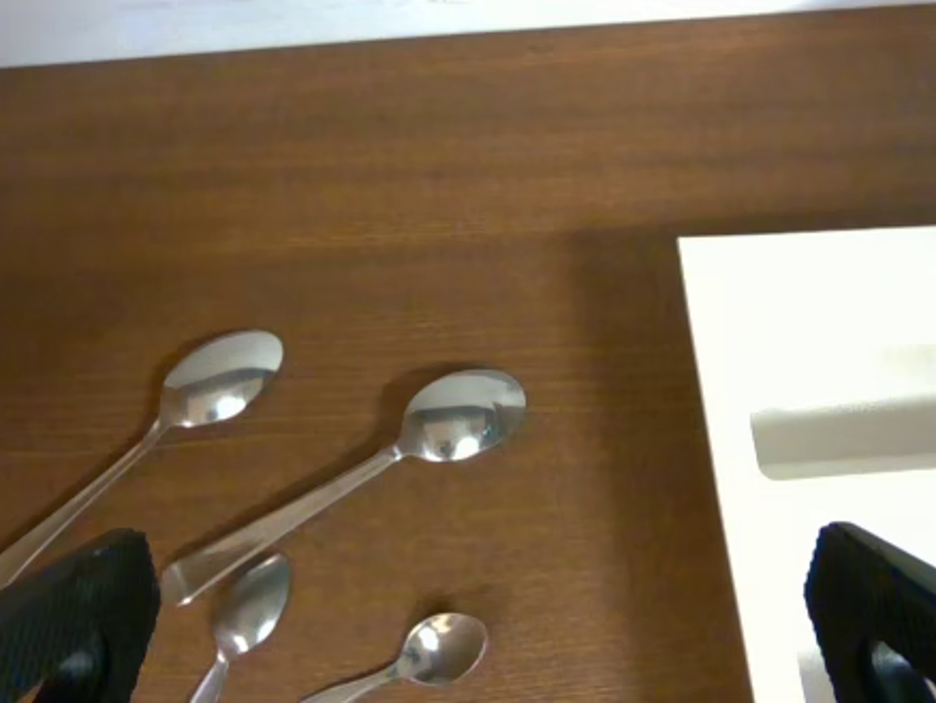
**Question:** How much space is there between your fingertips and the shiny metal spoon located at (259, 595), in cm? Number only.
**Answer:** 25

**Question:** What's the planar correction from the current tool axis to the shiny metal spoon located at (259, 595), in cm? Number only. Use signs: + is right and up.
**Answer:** -10, -17

